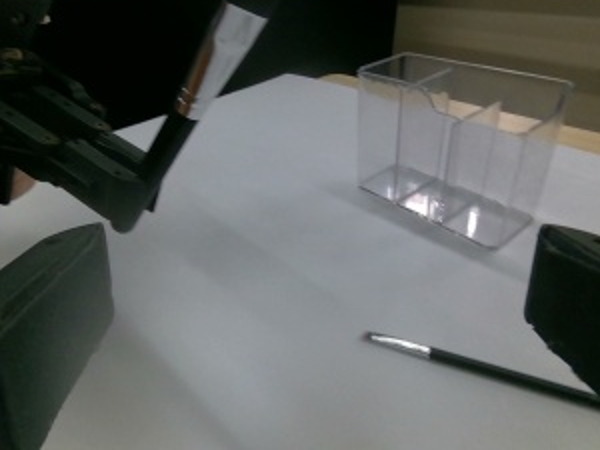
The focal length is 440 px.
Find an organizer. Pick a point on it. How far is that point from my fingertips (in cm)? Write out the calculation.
Where the fingertips would meet: at (313, 234), depth ~ 11.2 cm
Organizer: at (467, 151), depth ~ 27.2 cm
Forward = object depth - fingertip depth = 27.2 - 11.2 = 16.0 cm
Right of the fingertips ~ 10.9 cm
Down from the fingertips ~ -4.3 cm
Total distance = sqrt(forward**2 + right**2 + down**2) = sqrt(16.0**2 + 10.9**2 + (-4.3)**2) = 19.8 cm
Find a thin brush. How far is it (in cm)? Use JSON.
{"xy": [487, 369], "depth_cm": 21.5}
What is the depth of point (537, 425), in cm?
19.2
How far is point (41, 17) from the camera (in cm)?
20.9
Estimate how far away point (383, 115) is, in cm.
31.5
